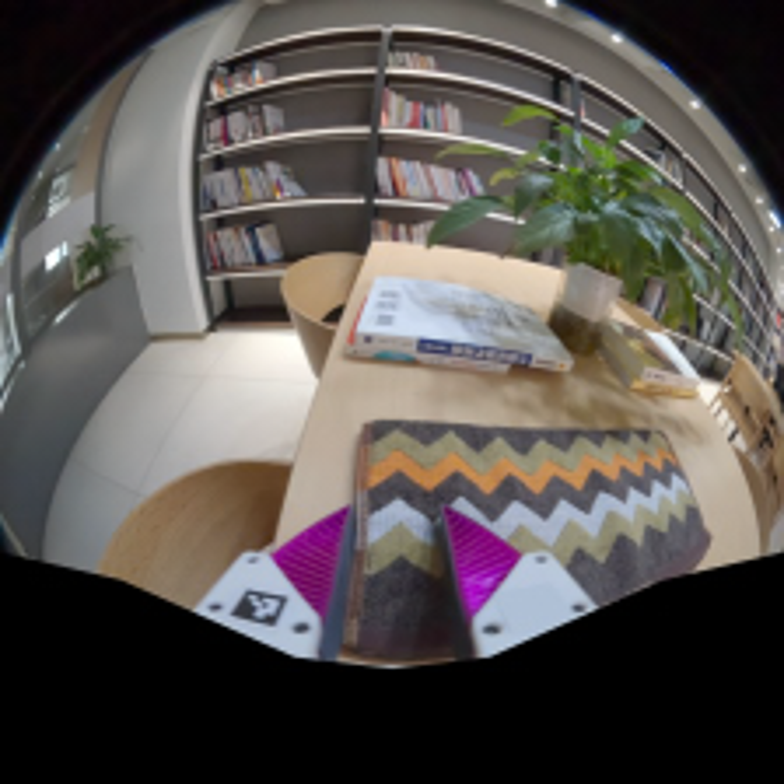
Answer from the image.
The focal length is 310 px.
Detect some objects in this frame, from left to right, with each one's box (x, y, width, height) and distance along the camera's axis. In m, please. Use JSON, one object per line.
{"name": "wooden chair", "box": [98, 462, 192, 147], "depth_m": 0.230}
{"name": "white paperback book", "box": [256, 224, 28, 38], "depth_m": 1.593}
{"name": "wooden chair", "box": [280, 252, 84, 126], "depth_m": 0.739}
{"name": "zigzag patterned cloth pouch", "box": [346, 420, 364, 242], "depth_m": 0.184}
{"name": "white paperback book", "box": [354, 276, 220, 95], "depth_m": 0.355}
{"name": "yellow book", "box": [598, 343, 98, 56], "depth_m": 0.338}
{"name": "wooden chair", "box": [616, 298, 49, 34], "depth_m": 0.702}

